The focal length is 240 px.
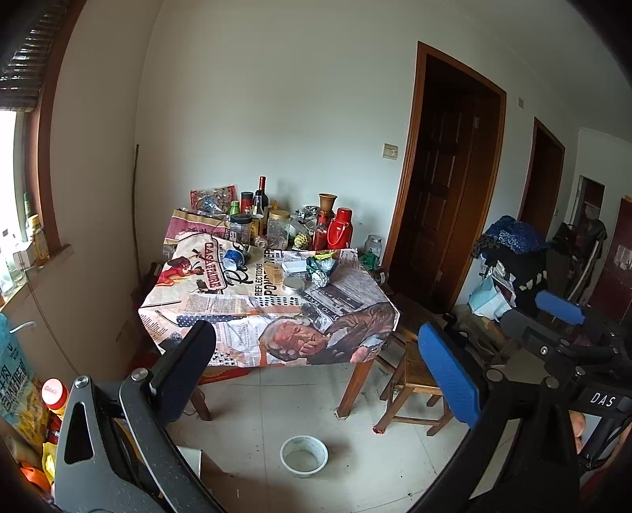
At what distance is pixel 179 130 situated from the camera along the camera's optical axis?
0.988 m

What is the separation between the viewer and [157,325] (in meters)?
0.566

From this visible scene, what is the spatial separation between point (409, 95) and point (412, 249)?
155.3 cm

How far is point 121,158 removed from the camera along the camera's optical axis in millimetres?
857

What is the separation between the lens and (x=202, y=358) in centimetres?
9.6

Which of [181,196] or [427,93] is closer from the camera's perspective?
[181,196]

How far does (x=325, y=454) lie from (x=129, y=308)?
4.066ft

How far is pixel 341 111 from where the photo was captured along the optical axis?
1.112m

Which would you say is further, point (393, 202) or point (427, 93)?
point (427, 93)

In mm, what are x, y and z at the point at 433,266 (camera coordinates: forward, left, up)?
(2087, -1095, -109)

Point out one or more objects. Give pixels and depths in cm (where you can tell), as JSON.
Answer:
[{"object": "table", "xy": [221, 308], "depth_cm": 63.2}, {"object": "white bowl", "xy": [304, 456], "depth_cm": 80.2}, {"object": "bottle", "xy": [55, 395]}, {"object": "small white box", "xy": [294, 266], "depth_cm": 85.2}, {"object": "wooden stool", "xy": [411, 379], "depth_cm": 79.1}, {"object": "red thermos", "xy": [342, 233], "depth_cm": 101.4}]

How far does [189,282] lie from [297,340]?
0.395m

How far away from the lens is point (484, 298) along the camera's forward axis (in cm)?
135.8

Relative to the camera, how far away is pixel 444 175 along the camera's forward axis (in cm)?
186.7

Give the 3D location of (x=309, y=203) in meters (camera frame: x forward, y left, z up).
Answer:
(1.312, 0.038, 0.278)

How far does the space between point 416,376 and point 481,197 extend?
1.484 meters

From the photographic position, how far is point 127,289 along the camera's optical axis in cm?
104.0

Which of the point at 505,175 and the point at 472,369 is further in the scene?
the point at 505,175
